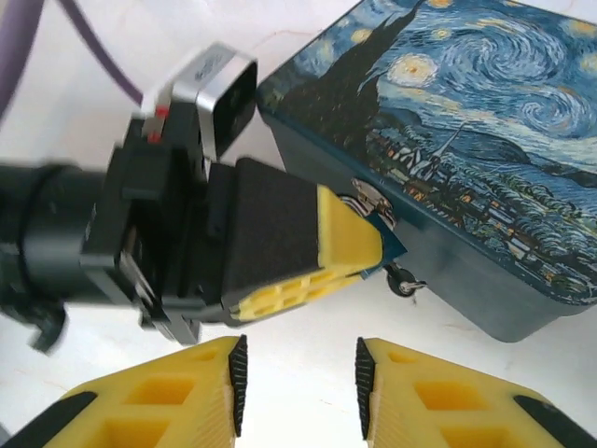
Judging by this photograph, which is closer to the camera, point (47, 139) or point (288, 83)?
point (288, 83)

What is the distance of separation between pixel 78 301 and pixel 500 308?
0.171 m

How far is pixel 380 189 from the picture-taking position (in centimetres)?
15.4

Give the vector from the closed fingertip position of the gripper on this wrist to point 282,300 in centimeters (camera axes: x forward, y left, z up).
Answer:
(5.5, 0.7, 0.3)

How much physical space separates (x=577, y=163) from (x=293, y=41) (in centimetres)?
26.5

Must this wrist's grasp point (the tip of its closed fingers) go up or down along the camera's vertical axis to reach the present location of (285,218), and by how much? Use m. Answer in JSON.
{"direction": "up", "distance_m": 0.036}

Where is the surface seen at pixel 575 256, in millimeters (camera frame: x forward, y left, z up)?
(122, -94, -11)

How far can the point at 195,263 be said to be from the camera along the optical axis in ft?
0.435

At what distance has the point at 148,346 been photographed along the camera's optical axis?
0.280 m

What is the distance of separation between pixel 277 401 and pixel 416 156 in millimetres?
175

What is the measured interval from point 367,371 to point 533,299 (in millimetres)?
80

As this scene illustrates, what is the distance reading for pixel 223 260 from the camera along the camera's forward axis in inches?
5.19

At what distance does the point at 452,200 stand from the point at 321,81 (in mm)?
90

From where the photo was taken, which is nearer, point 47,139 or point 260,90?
point 260,90

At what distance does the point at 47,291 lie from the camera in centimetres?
13.2

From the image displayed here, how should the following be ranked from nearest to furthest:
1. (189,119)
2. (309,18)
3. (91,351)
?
(189,119)
(91,351)
(309,18)

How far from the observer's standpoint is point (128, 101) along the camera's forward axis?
15.27 inches

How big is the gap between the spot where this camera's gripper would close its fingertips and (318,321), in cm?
15.1

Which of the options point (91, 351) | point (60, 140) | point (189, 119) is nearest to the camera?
point (189, 119)

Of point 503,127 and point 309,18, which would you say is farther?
point 309,18

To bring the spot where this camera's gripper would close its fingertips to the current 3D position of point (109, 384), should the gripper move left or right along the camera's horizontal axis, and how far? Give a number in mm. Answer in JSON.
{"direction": "left", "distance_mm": 36}

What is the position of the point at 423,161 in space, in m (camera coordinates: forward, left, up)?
(0.152, -0.053, 0.026)

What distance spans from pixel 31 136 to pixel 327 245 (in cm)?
45.3

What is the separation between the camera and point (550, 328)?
0.197m

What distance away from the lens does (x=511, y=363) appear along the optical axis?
0.649ft

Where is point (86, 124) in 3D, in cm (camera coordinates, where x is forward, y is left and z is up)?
(40.0, 23.2, 10.9)

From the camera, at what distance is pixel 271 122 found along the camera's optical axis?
19.1cm
